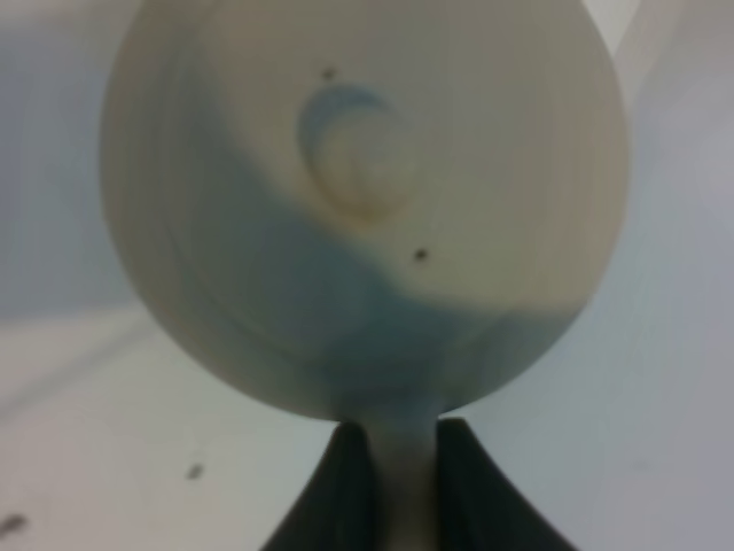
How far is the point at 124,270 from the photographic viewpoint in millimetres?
199

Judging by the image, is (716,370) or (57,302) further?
(716,370)

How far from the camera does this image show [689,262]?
1.409 feet

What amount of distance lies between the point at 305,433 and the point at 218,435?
0.212ft

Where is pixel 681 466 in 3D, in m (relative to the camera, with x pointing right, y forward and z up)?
(0.191, 0.431, -0.116)

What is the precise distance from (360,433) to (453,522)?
0.022 m

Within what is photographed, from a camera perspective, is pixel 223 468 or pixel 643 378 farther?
pixel 643 378

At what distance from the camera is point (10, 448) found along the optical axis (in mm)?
209

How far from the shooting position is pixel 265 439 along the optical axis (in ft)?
1.046

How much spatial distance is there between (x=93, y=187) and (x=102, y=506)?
5.16 inches

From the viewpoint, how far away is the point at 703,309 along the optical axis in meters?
0.429

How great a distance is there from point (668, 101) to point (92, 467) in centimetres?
38.4

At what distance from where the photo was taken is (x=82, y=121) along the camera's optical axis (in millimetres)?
172

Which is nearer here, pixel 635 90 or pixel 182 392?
pixel 182 392

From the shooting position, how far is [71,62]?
16.2 cm

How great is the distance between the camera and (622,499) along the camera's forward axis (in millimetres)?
437

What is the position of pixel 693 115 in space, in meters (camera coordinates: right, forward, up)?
(0.200, 0.436, 0.100)

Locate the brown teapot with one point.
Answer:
[368,207]
